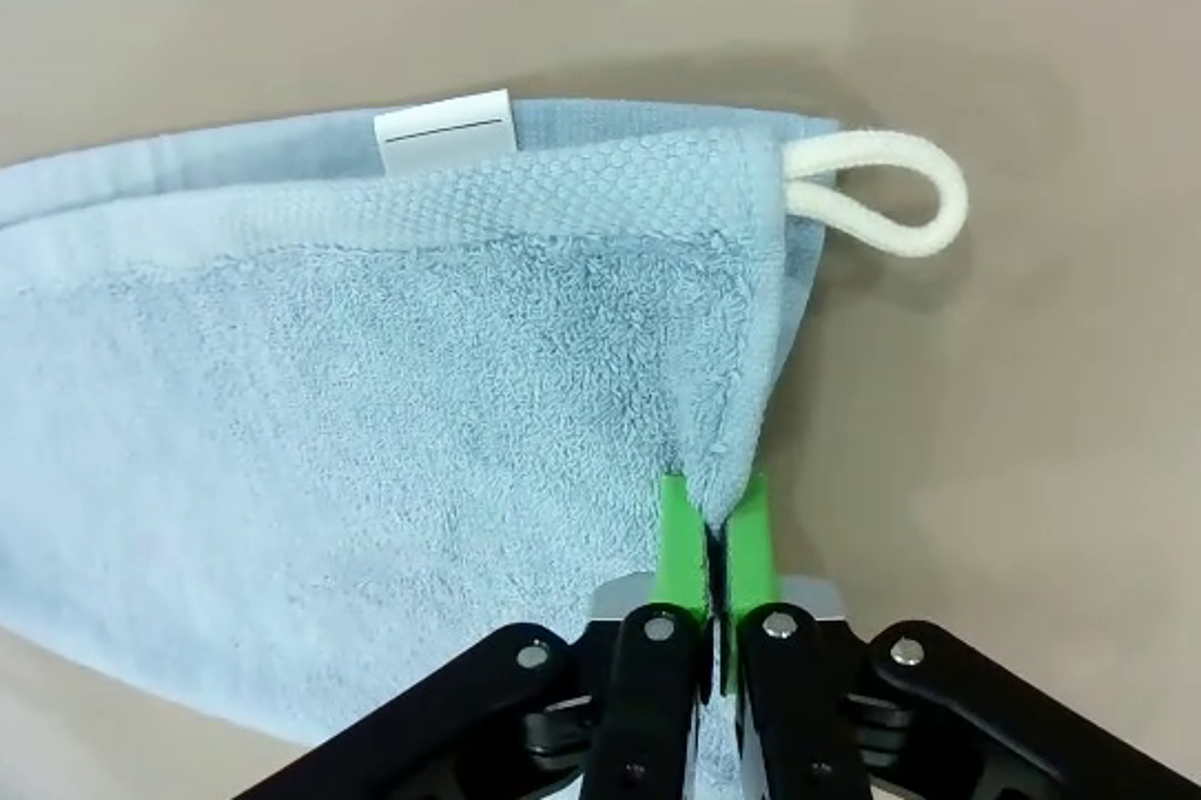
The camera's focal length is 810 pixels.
> Any idea how wide the white strip at [852, 149] is?
A) 31 mm B) 19 mm
B
> For the white strip at [852, 149] and the white label, which is farther from the camera?
A) the white label B) the white strip
A
> How far does the camera sit from the blue towel?
A) 161 mm B) 66 mm C) 103 mm D) 251 mm
A
